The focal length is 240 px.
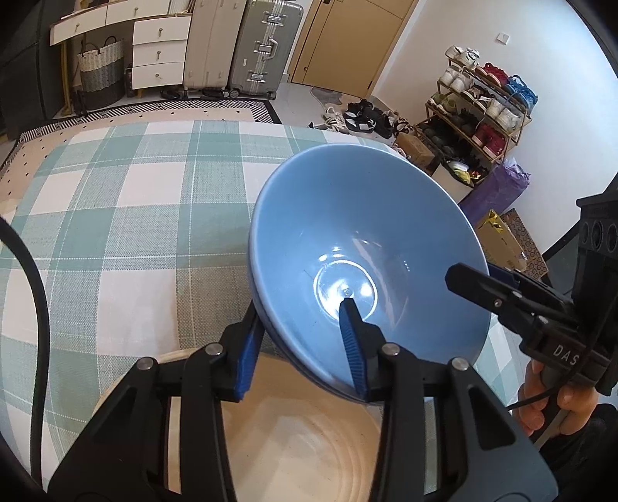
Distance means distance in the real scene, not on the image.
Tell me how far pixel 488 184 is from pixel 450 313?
1.702 m

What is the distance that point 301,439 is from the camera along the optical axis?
140 mm

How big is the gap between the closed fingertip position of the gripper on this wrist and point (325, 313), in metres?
0.061

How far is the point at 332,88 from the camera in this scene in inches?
94.15

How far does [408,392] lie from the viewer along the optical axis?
0.176ft

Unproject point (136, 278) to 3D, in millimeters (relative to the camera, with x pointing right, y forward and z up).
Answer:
(-159, 185, -38)

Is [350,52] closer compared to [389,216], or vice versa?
[389,216]

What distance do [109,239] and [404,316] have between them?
1.010ft

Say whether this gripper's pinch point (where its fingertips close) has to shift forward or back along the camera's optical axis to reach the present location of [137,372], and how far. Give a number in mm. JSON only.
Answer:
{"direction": "back", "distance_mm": 73}

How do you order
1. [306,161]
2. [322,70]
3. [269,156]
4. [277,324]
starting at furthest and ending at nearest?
[322,70] → [269,156] → [306,161] → [277,324]

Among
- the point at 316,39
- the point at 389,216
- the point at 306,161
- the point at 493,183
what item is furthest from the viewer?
the point at 316,39

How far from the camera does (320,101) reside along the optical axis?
2063 mm

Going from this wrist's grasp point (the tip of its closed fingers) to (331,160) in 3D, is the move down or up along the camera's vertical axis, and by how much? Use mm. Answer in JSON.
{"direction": "up", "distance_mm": 98}

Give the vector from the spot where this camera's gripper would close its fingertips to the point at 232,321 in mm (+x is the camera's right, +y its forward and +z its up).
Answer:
(-61, 65, -38)

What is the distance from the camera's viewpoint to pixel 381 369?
69 mm

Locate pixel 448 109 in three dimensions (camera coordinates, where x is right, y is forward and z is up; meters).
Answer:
(1.176, 1.413, 1.049)

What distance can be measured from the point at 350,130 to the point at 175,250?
6.000 ft

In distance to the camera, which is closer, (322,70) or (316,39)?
(316,39)

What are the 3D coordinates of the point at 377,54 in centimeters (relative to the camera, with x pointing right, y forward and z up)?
(91.4, 207.6, 222.5)

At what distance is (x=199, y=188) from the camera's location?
0.903 feet

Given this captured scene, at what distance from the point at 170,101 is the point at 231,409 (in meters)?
1.954

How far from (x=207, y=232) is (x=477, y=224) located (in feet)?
5.032

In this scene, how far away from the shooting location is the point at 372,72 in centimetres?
230.0

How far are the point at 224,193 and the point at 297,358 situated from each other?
23.9 centimetres

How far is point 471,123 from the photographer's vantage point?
4.377ft

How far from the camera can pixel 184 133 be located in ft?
1.103
